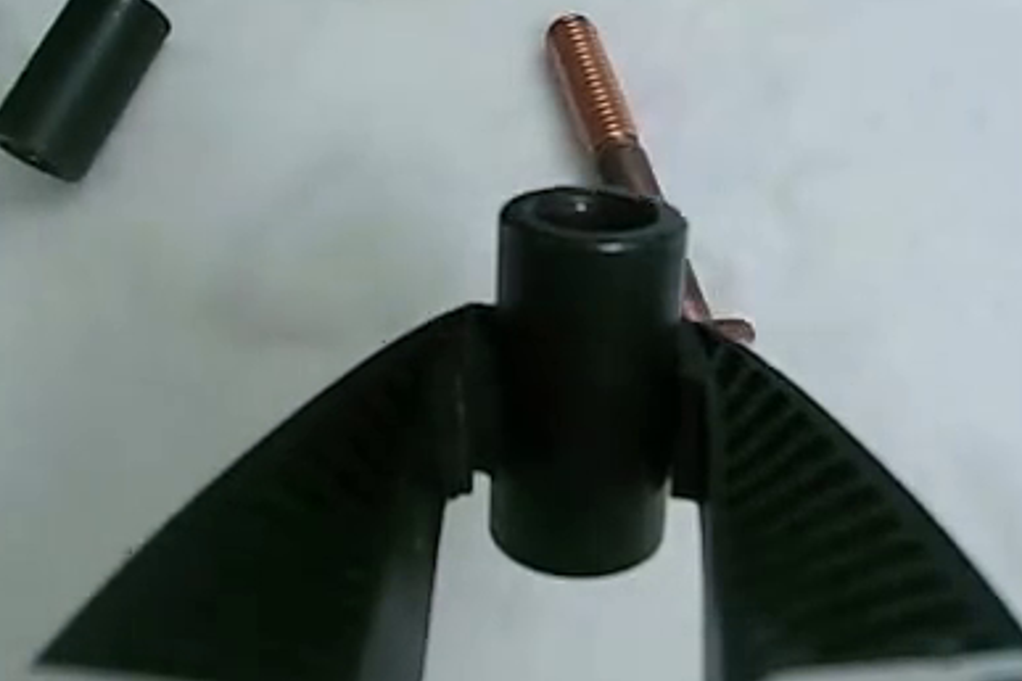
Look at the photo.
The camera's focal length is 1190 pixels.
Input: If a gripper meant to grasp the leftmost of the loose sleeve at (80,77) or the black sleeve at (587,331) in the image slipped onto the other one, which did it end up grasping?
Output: The black sleeve.
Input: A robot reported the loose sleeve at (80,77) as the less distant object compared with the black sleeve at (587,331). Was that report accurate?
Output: No.
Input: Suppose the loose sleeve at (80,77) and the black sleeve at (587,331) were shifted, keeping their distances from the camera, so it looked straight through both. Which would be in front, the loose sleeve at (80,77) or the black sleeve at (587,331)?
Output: The black sleeve.
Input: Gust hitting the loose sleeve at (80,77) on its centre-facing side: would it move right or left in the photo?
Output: Left.
